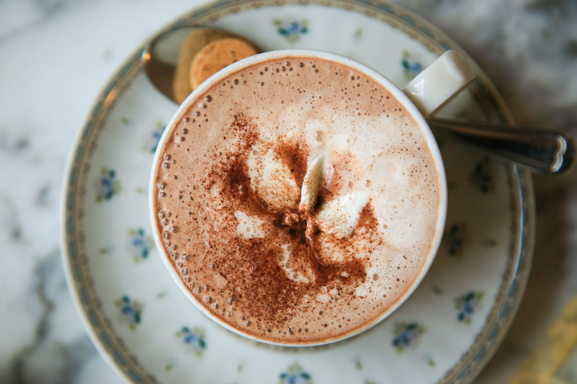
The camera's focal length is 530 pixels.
the hot chocolate width = 9 cm.
the cup handle seen at x=439, y=82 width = 1 cm.
the white ceramic cup width = 8 cm.
the hot chocolate seen at x=296, y=199 distance from the cup handle seen at x=439, y=82 = 6 cm.
